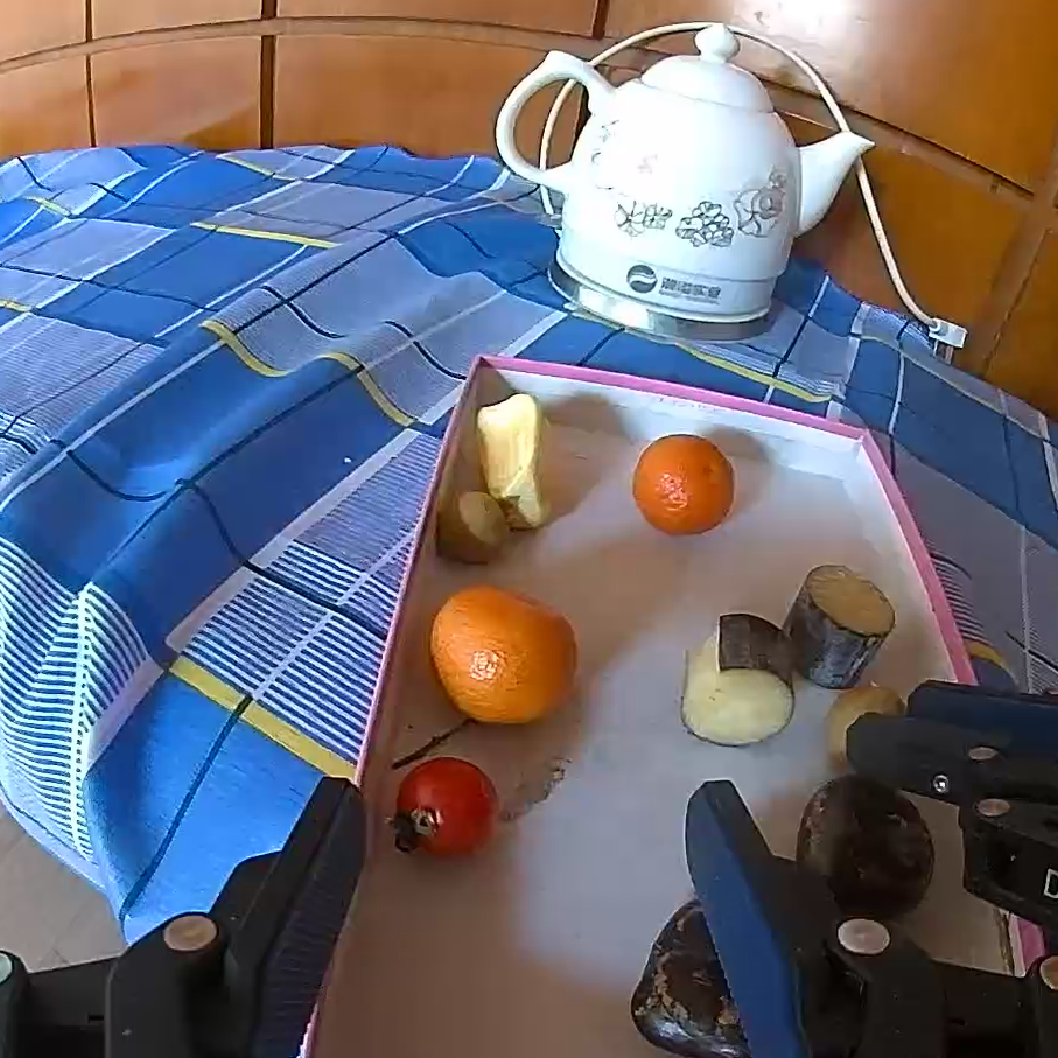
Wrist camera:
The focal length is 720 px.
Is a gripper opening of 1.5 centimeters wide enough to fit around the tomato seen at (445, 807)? no
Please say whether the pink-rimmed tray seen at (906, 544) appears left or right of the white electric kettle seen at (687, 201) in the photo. right
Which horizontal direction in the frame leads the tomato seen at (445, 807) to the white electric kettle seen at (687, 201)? right
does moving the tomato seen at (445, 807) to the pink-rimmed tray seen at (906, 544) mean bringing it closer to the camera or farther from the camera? farther
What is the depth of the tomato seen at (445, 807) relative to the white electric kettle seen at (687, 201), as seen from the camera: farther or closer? closer
